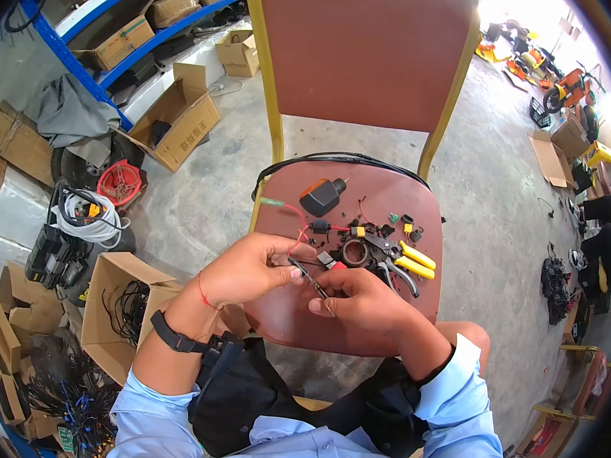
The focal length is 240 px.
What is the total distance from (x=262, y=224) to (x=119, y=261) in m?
0.588

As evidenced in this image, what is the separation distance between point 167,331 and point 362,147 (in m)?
1.024

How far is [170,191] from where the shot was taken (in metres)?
0.998

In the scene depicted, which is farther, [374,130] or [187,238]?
[374,130]

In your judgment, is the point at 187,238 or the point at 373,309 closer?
the point at 373,309

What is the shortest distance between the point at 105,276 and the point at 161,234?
0.350m

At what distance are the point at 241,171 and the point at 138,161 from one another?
60.9 cm

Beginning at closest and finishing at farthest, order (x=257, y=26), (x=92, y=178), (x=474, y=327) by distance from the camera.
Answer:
(x=257, y=26) → (x=474, y=327) → (x=92, y=178)

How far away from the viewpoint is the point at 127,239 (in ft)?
2.498

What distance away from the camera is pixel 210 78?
1.156 meters

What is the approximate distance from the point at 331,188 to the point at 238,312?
328 mm

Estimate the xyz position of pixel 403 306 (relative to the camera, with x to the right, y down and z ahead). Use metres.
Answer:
(0.123, 0.096, 0.264)

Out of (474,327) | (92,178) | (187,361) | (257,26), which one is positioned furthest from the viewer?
(92,178)

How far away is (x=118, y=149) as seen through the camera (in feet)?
2.873

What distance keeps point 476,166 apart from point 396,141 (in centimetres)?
48.2

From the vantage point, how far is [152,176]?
1036 mm

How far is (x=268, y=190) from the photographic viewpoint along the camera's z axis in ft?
1.566

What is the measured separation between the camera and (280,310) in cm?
39.1

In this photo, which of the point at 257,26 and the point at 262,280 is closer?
the point at 262,280

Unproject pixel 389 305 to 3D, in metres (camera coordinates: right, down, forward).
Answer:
(0.104, 0.093, 0.263)

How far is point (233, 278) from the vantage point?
0.796ft

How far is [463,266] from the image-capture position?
2.759 ft

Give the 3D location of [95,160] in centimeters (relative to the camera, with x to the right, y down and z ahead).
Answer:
(-108.0, -36.8, 81.1)
